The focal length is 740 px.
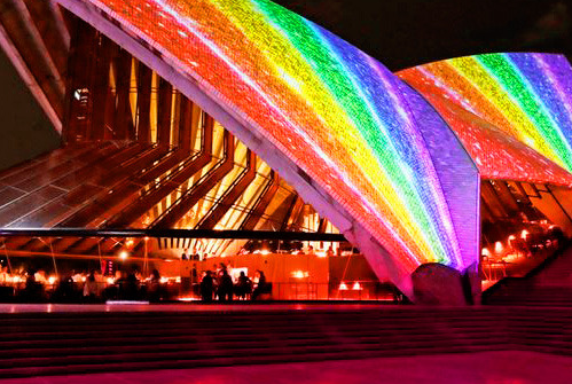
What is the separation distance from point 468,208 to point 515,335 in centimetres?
403

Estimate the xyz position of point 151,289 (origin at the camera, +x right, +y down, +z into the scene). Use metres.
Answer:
(-3.23, 2.33, 18.15)

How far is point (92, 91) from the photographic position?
20.5 metres

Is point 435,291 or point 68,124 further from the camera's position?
point 68,124

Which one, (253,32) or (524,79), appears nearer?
(253,32)

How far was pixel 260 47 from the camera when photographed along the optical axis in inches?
623

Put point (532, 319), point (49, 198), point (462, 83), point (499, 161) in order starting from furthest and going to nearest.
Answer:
1. point (462, 83)
2. point (499, 161)
3. point (49, 198)
4. point (532, 319)

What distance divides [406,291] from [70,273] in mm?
9134

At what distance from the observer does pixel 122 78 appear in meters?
20.2

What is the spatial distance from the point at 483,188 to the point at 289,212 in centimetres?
758

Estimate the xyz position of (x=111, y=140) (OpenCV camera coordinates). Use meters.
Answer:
(-4.79, -1.43, 20.45)

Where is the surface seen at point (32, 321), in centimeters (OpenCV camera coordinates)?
(-328, 167, 979)

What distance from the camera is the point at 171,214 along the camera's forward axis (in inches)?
627

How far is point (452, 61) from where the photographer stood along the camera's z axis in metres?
24.9

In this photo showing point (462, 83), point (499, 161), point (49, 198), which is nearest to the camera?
point (49, 198)

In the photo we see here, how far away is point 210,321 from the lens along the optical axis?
10881 mm

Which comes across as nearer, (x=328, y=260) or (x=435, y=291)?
(x=435, y=291)

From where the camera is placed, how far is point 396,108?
1742 centimetres

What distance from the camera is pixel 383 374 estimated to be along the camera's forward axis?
8.88 meters

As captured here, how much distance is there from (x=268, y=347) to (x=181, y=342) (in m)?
1.23

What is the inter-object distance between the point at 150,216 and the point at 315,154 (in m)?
3.76

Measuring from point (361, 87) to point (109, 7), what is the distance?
19.6 ft

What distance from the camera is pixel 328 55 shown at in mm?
17390
